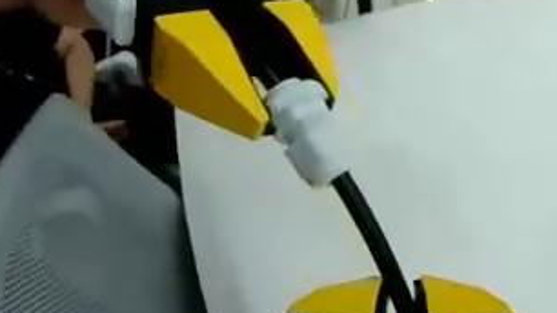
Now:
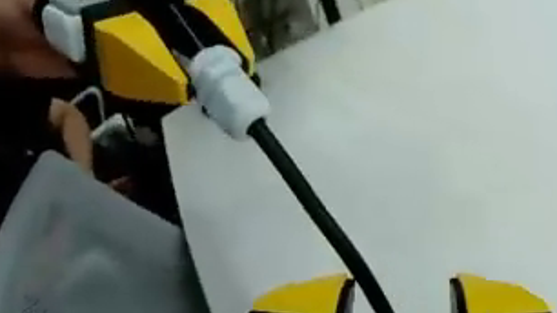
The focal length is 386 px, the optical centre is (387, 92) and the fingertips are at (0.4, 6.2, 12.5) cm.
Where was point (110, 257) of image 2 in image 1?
[104, 216]
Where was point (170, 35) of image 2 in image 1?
[247, 51]
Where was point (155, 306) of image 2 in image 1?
[144, 276]
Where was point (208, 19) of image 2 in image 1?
[292, 36]
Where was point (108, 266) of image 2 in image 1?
[101, 225]
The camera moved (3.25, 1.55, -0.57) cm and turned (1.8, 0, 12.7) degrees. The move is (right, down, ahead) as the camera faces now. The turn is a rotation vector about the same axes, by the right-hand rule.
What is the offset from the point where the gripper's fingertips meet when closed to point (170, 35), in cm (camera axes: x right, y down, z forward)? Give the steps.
In image 1: (247, 51)
Lens distortion: too large to triangulate
Depth ≈ 13.9 cm
Right of the camera ≈ -8.9 cm
Down from the camera ≈ -2.4 cm
Offset = (right, down, depth) - fingertips = (-8.9, -2.4, 13.9) - (0.4, 6.2, 12.5) = (-9.3, -8.6, 1.4) cm
Would the fingertips close on that exact spot? no
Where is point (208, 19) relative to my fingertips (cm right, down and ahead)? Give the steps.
In image 1: (292, 36)
Lens distortion: too large to triangulate
Depth ≈ 14.3 cm
Right of the camera ≈ -7.3 cm
Down from the camera ≈ -3.0 cm
Offset = (right, down, depth) - fingertips = (-7.3, -3.0, 14.3) - (0.4, 6.2, 12.5) = (-7.7, -9.2, 1.8) cm
Would the fingertips close on that exact spot? no
